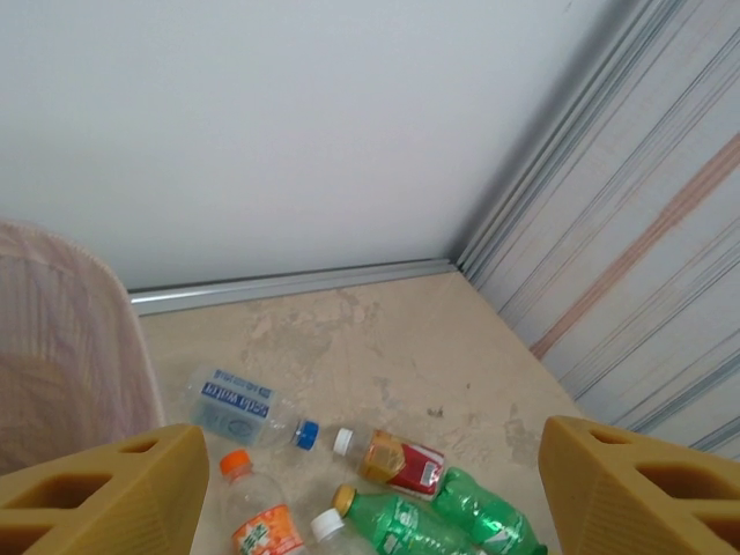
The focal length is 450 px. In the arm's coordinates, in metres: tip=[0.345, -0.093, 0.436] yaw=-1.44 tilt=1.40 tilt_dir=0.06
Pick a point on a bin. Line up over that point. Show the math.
Bin: at (69, 347)
Where the gripper would land: below the image
Gap right in the image ≈ -0.129 m
Gap up in the image ≈ 0.146 m
Image right, in the arm's axes = (cos(yaw), sin(yaw)) = (cos(-1.44), sin(-1.44)) = (0.130, -0.991)
Image up, in the arm's axes = (-sin(yaw), cos(yaw)) = (0.991, 0.130)
Move = gap right × image right + gap up × image up = -0.129 × (0.130, -0.991) + 0.146 × (0.991, 0.130) = (0.128, 0.147) m
Goal = tip + move = (0.345, -0.093) + (0.128, 0.147) = (0.473, 0.054) m
Distance to move = √(0.128² + 0.147²) = 0.195 m
Lined up before moving (within 0.02 m)? 0.195 ≥ 0.02, so no
